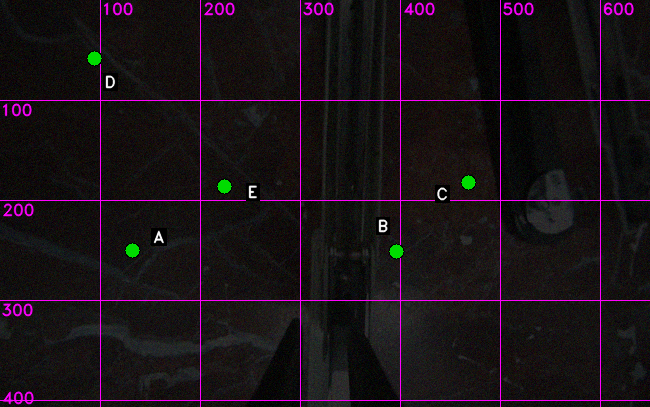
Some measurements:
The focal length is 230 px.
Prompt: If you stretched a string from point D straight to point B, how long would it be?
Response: 0.173m

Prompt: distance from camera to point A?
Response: 0.119m

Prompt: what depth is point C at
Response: 0.117m

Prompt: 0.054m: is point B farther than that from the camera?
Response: Yes

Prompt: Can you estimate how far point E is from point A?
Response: 0.059m

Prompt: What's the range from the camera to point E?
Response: 0.116m

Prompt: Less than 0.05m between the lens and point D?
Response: No

